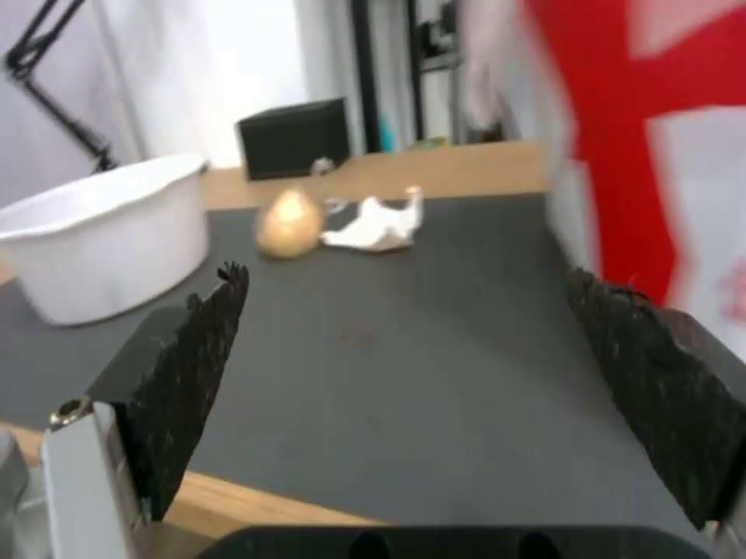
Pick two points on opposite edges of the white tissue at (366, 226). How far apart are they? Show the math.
Real span ≈ 12.4 cm
Endpoints: (321, 239), (422, 212)
Span in pixels = √((422 - 321)² + (239 - 212)²) = 105 px
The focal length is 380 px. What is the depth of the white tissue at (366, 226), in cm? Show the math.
Distance from the camera = focal length · real span / span in pixels = 380 · 12.4 / 105 = 44.9 cm
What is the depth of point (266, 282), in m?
0.41
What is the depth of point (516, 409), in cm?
23.0
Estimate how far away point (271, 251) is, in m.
0.44
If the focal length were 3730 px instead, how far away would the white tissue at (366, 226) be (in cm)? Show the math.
Distance from the camera = focal length · real span / span in pixels = 3730 · 12.4 / 105 = 440.5 cm
